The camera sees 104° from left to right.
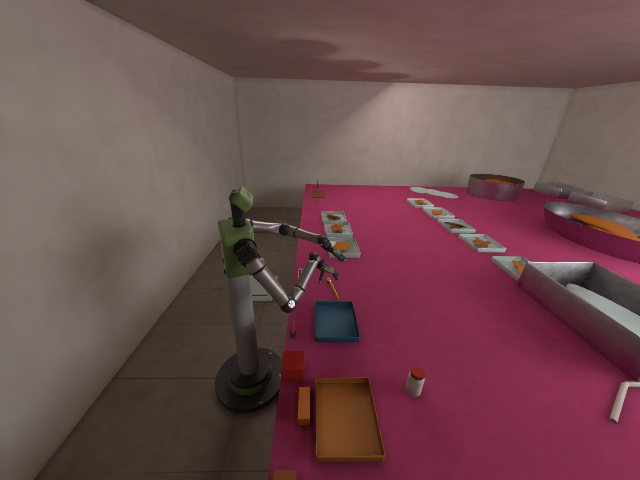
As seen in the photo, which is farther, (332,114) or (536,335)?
(332,114)

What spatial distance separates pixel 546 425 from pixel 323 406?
96.3 centimetres

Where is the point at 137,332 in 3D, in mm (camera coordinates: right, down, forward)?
(-1661, 842, 2302)

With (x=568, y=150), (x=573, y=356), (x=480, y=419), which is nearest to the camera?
(x=480, y=419)

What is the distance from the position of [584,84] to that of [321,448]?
6962 mm

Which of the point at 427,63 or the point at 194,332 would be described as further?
the point at 427,63

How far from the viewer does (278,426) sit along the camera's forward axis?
1.059 meters

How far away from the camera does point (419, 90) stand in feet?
16.516

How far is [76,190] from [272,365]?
1.892 m

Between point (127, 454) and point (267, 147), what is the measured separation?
5.087m

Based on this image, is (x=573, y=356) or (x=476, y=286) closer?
(x=573, y=356)

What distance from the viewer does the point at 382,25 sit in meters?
2.033

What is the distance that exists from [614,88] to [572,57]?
288.0cm

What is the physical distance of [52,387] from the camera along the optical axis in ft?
5.081

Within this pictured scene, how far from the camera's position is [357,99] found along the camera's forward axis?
5.077 m

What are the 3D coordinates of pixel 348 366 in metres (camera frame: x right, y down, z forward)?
(0.149, 0.663, 1.326)

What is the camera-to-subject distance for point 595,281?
1.953m

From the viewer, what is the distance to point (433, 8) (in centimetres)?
170.4

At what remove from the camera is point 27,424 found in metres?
1.414

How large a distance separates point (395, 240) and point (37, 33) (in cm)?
299.9

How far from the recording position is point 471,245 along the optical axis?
8.607 feet

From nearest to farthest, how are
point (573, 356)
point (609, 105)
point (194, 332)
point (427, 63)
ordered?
1. point (573, 356)
2. point (194, 332)
3. point (427, 63)
4. point (609, 105)

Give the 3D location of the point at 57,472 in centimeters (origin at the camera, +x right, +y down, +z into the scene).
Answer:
(-153.6, 136.1, 148.0)
